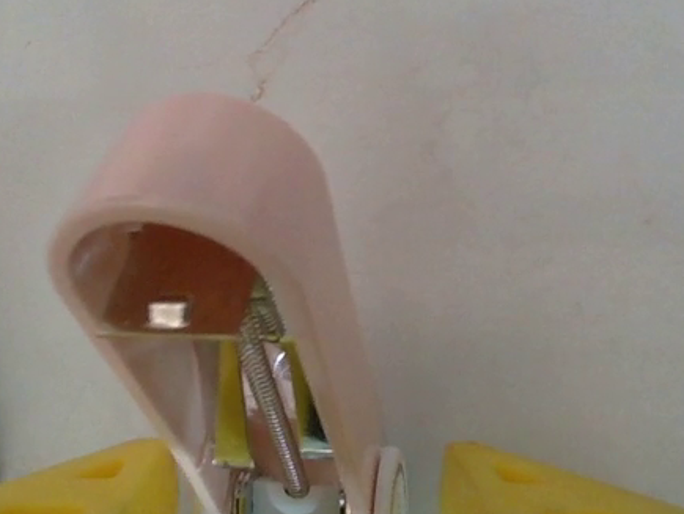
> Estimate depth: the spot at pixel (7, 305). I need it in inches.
About 5 inches from the camera.
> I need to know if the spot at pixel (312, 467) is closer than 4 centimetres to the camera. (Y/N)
N.
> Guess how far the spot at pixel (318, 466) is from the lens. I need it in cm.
Close to 8 centimetres.
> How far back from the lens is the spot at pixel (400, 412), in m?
The camera is 0.10 metres from the spot at pixel (400, 412).
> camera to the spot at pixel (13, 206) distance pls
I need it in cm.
Close to 13 centimetres.
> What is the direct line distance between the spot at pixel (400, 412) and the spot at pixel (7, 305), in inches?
It comes to 3 inches.
